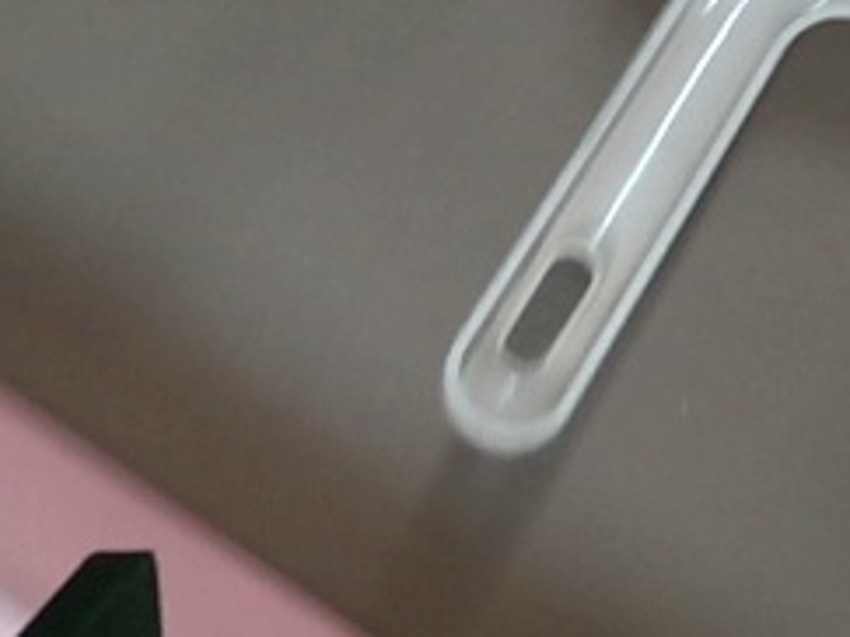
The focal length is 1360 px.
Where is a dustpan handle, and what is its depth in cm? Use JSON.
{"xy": [554, 309], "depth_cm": 37.6}
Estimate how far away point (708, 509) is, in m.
0.395
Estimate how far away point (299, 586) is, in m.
0.396
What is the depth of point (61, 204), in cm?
39.2
